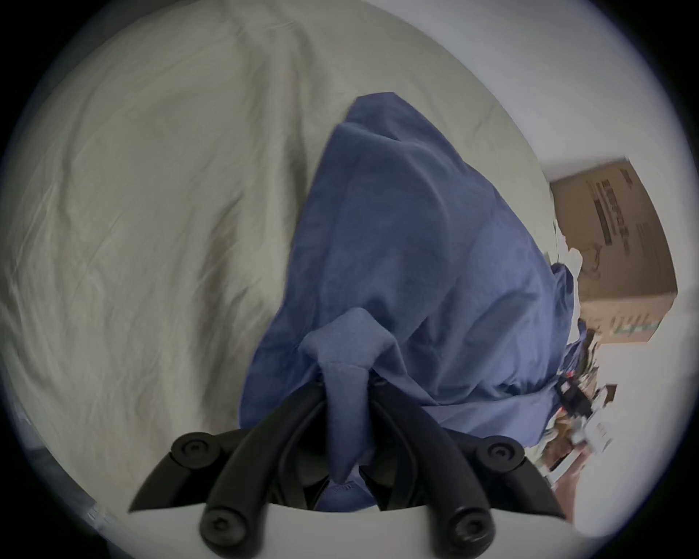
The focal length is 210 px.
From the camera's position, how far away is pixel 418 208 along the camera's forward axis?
0.486 ft

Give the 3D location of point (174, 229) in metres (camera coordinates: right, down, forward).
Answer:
(-0.084, -0.024, 0.074)

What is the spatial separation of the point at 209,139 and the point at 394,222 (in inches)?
5.25

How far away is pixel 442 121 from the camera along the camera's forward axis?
0.17 meters

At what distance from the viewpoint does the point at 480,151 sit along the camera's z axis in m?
0.20

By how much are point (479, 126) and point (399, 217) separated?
0.896ft

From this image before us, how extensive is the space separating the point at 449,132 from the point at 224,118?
21.5 cm

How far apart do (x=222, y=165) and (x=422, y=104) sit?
0.685ft

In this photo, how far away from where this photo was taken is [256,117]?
91 mm

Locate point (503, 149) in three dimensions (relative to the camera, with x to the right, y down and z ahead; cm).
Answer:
(28.4, -24.2, 26.1)

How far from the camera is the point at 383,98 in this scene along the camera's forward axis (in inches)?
5.27

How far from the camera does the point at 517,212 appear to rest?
231 mm

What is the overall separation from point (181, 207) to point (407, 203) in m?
0.15

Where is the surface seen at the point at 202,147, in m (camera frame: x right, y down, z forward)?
(-0.080, -0.072, 0.078)

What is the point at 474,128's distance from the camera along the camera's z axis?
212 mm

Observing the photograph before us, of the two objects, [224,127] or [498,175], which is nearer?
[224,127]

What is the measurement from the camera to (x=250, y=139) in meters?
0.09

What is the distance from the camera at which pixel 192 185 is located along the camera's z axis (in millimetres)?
77

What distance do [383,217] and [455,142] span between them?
14.4 centimetres
